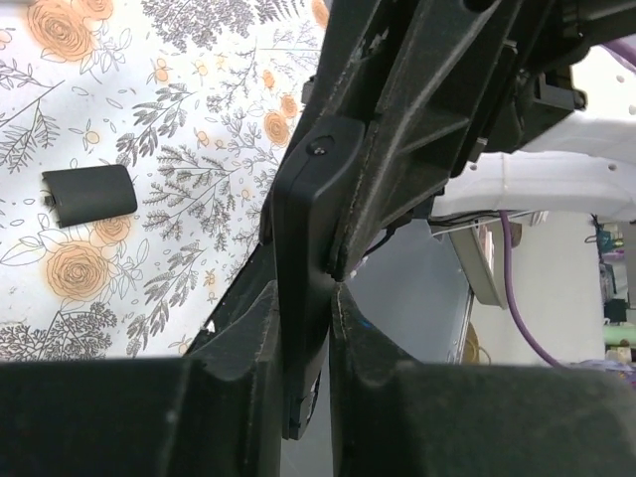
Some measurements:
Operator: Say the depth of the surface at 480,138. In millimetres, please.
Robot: 150 mm
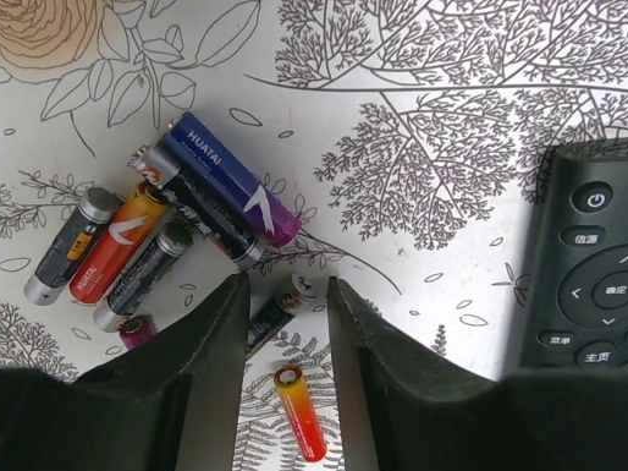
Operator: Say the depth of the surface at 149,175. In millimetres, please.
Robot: 119 mm
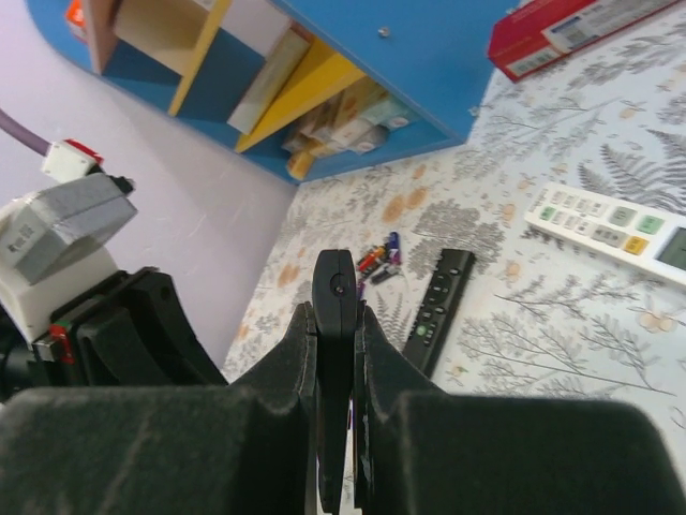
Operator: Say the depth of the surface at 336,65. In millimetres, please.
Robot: 457 mm
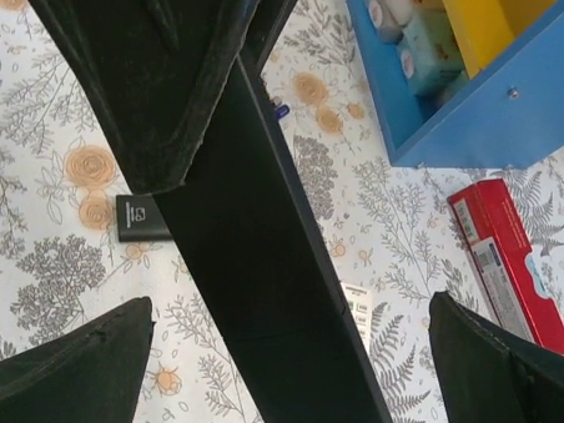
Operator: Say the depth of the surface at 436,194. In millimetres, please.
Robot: 527 mm
